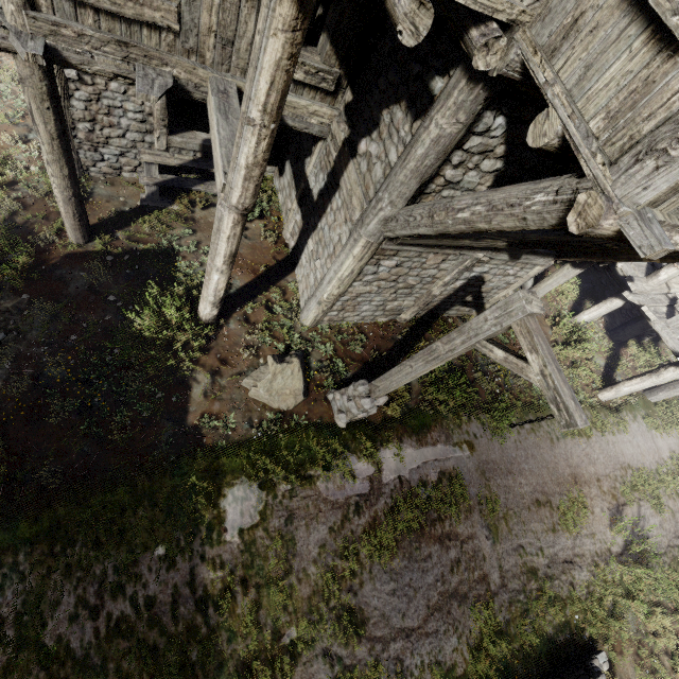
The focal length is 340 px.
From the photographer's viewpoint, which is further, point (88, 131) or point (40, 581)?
point (88, 131)

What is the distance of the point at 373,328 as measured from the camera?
8.79m

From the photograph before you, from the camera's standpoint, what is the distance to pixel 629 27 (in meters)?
2.58

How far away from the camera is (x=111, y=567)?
207 inches

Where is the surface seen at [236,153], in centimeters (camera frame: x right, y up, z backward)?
(-123, 222, -405)

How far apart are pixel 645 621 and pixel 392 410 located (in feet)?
24.4

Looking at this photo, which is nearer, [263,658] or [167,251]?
[263,658]

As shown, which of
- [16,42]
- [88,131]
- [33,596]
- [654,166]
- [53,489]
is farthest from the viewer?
[88,131]

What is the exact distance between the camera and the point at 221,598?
5480mm

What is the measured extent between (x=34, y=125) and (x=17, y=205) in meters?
3.50

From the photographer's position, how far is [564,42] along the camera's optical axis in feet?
9.78

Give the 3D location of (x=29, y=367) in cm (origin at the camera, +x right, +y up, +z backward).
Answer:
(-590, -53, -646)

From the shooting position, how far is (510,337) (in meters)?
10.3

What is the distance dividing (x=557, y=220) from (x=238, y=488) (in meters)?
6.23

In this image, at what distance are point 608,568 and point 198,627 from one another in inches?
348

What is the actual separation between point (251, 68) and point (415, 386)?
6.96 m

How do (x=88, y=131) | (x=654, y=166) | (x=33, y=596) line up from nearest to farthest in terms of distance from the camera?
(x=654, y=166)
(x=33, y=596)
(x=88, y=131)

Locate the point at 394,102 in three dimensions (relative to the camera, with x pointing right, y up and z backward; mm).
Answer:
(793, 3440, -4926)

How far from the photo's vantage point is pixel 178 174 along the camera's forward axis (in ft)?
30.6

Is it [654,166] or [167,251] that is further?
[167,251]

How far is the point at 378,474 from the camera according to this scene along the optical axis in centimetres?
700

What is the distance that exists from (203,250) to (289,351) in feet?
10.9

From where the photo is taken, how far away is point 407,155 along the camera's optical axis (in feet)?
15.0
